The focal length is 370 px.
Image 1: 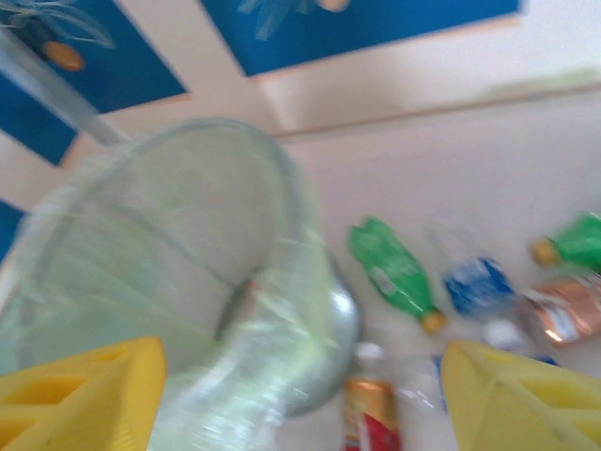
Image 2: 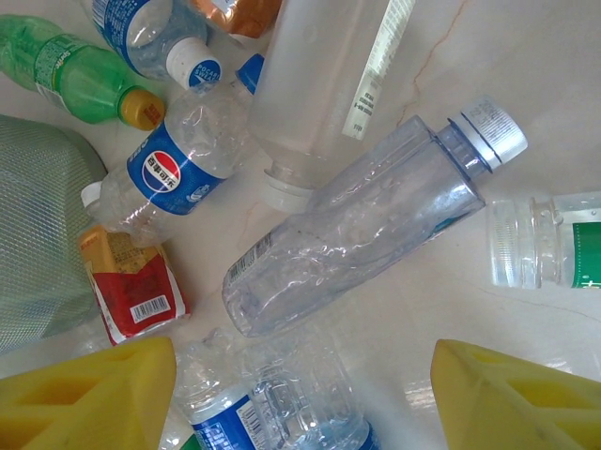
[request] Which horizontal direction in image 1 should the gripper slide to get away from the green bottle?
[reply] left
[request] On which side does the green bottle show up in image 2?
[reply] left
